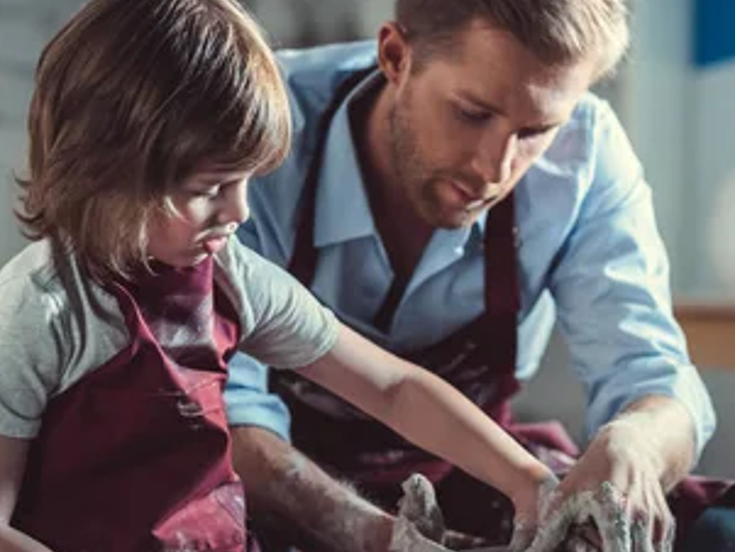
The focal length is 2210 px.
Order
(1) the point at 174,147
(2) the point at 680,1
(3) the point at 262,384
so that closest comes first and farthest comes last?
(1) the point at 174,147 → (3) the point at 262,384 → (2) the point at 680,1

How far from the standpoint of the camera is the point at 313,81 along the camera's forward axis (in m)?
2.24

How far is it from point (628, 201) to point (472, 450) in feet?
1.62

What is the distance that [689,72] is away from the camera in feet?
12.7

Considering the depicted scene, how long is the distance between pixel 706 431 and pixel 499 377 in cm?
21

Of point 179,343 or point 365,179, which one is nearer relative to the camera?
point 179,343

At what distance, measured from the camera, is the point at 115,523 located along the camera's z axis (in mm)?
1658

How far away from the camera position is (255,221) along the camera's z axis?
2143 millimetres

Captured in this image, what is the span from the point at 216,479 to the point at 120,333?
0.15m

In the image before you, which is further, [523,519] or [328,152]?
[328,152]

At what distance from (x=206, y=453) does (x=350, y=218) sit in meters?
0.50

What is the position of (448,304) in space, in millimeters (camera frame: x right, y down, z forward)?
(80, 28, 2193)

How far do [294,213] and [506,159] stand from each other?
0.27 metres

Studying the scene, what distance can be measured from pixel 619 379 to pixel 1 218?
180cm

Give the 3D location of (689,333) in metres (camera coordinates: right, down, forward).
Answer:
(0.48, 0.09, 3.30)

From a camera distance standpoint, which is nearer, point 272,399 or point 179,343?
point 179,343

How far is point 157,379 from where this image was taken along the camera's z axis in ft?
5.46

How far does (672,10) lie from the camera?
3.78 metres

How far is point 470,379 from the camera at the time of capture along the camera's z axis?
2183 mm

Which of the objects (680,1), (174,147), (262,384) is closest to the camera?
(174,147)

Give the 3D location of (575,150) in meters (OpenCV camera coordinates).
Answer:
(0.21, -0.13, 2.21)

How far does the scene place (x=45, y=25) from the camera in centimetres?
382

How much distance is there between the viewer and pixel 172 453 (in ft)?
5.52
